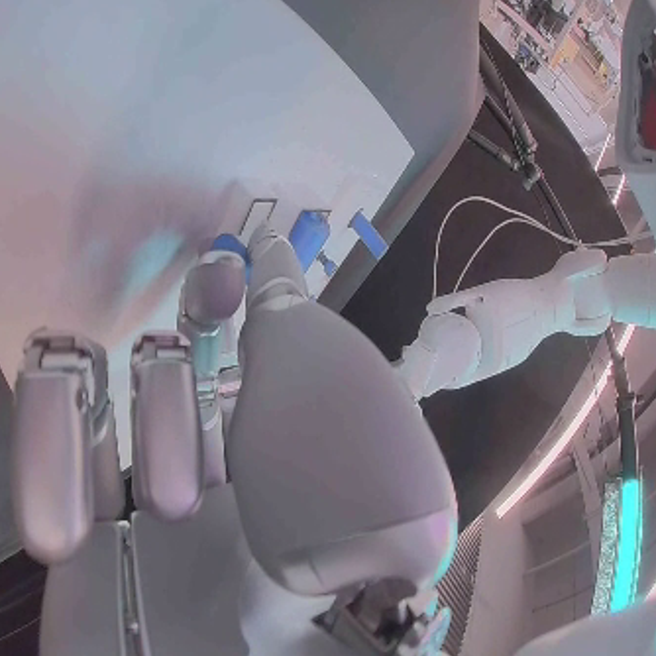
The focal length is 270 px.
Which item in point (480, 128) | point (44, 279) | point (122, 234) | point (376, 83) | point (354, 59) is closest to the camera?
point (44, 279)

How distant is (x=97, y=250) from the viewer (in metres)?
0.071

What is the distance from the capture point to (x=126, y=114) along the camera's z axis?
0.171 feet

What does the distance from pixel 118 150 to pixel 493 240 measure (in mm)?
779

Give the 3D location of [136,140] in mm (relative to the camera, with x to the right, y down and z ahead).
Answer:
(-58, -49, 60)

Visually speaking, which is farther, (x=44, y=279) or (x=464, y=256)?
(x=464, y=256)

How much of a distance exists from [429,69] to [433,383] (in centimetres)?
30.6

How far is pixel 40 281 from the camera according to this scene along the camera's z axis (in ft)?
0.178

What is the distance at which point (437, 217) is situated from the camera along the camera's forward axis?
66.6cm

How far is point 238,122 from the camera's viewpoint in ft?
0.295

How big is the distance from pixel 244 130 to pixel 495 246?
73.0 centimetres

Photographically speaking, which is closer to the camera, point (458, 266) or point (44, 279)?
point (44, 279)

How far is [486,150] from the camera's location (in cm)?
59.0

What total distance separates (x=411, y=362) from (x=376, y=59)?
30.8 centimetres

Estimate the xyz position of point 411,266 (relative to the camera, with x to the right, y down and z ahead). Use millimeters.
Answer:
(232, -133, 715)

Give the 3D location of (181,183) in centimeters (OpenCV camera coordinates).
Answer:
(-5.6, -4.6, 8.7)

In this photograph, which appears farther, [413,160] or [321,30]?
[413,160]

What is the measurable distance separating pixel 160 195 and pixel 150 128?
0.079ft

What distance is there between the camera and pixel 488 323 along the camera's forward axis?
0.358 metres

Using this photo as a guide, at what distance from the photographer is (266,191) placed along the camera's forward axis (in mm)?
135

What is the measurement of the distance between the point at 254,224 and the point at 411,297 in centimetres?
66.2

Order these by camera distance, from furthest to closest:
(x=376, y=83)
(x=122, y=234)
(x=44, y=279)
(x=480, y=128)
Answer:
1. (x=480, y=128)
2. (x=376, y=83)
3. (x=122, y=234)
4. (x=44, y=279)

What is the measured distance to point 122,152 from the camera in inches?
2.30
